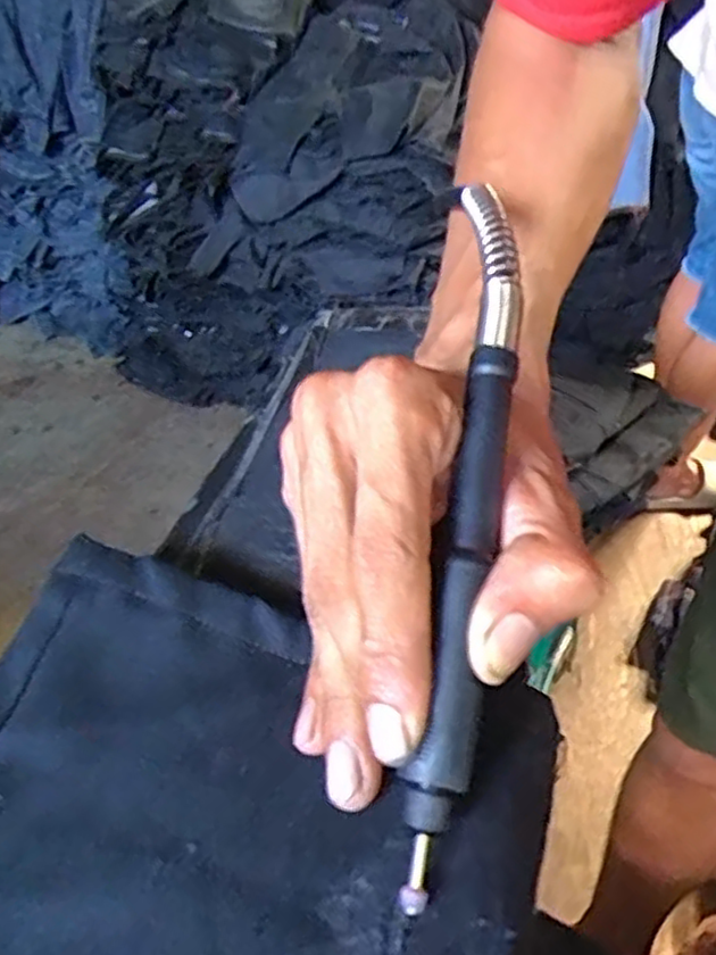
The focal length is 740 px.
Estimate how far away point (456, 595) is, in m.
0.202
